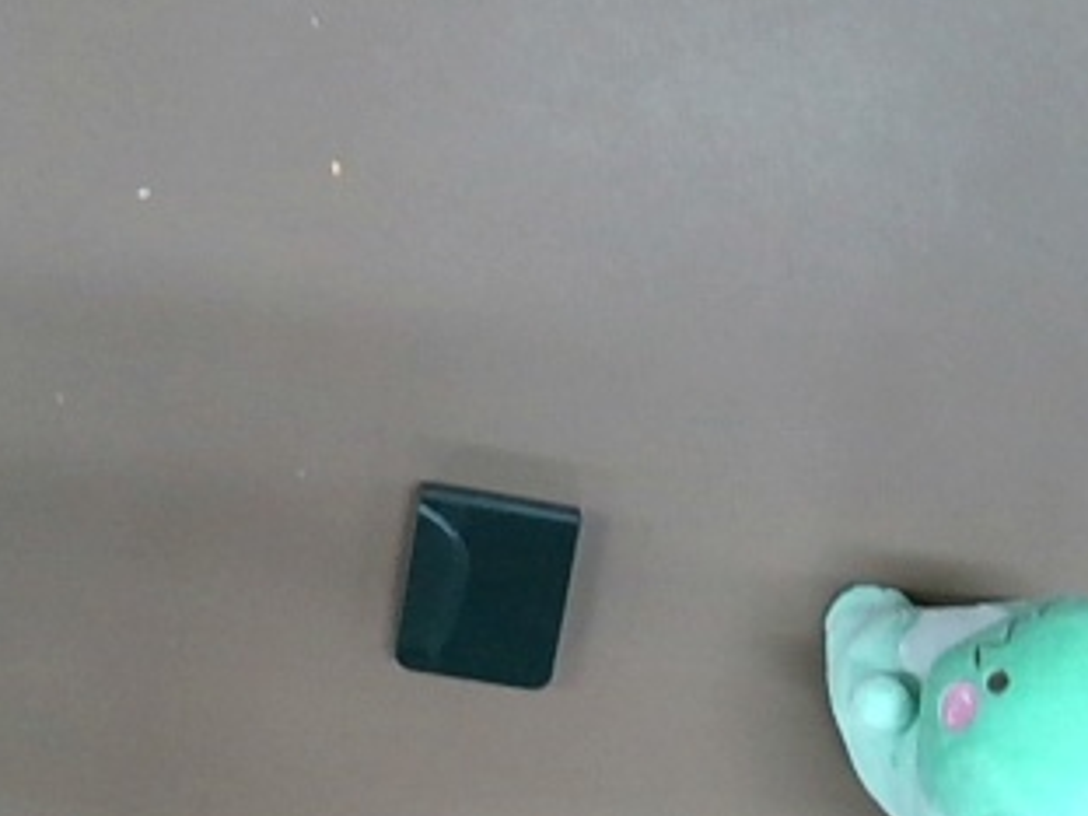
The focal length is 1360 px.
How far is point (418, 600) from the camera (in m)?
0.598
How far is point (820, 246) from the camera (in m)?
0.579
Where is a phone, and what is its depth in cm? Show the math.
Location: (484, 583)
Opposite edges: (470, 682), (501, 495)
Span in pixels = √((501 - 470)² + (682 - 495)²) = 190 px
Physical span ≈ 8.6 cm
Distance = focal length × physical span / span in pixels = 1360 × 8.6 / 190 = 61.6 cm
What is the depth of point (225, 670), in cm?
61.5
